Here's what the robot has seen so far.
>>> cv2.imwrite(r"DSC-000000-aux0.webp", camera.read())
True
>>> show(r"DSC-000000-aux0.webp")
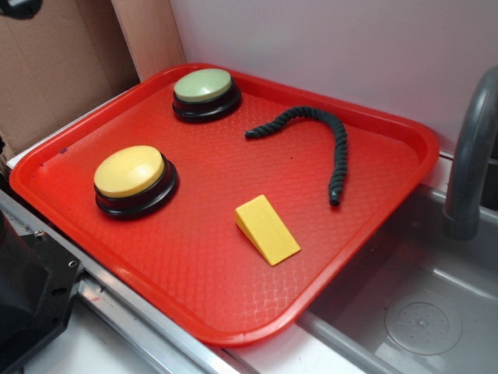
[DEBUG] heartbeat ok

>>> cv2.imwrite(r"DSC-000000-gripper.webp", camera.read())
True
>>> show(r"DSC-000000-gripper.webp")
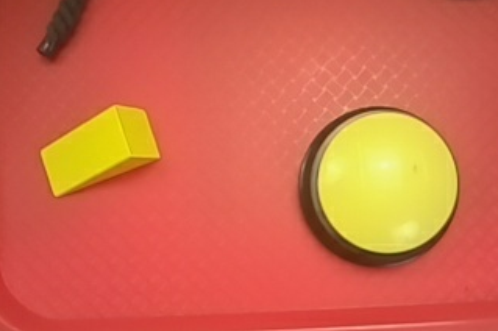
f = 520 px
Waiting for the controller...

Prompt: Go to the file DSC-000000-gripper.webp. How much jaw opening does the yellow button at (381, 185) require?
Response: About 0.077 metres.

